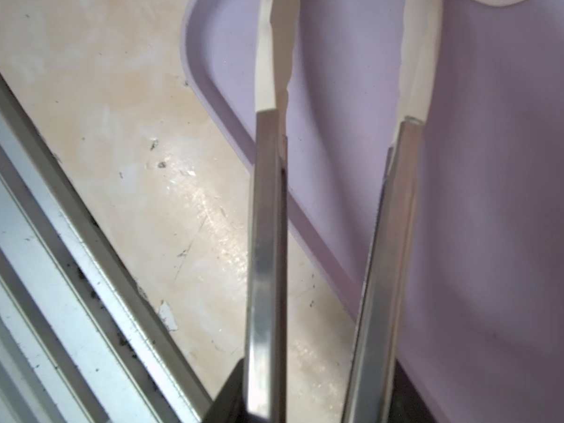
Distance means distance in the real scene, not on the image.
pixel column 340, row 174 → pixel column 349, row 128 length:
2.0 cm.
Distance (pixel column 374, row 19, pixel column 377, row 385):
13.7 cm.
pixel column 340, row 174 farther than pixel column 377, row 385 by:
7.4 cm.
